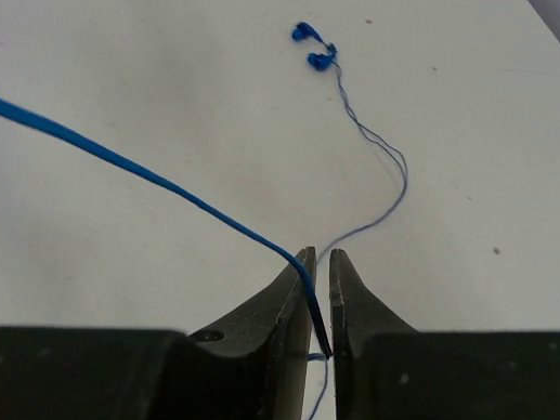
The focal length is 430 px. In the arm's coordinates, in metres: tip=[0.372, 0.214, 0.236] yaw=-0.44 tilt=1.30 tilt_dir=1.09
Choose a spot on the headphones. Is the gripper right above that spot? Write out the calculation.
Headphones: pixel (322, 61)
Spot straight below the gripper: (291, 336)
Error right in the image ~ 0.016 m
Error up in the image ~ 0.271 m
Image right, in the arm's axes = (cos(yaw), sin(yaw)) = (cos(-0.44), sin(-0.44)) = (0.905, -0.426)
Image up, in the arm's axes = (-sin(yaw), cos(yaw)) = (0.426, 0.905)
Move = error right * image right + error up * image up = 0.016 * (0.905, -0.426) + 0.271 * (0.426, 0.905) = (0.130, 0.238) m
Target = tip + move = (0.372, 0.214) + (0.130, 0.238) = (0.502, 0.452) m
Length of the move = sqrt(0.130**2 + 0.238**2) = 0.271 m
Lined up (within 0.02 m)? 0.271 >= 0.02, so no
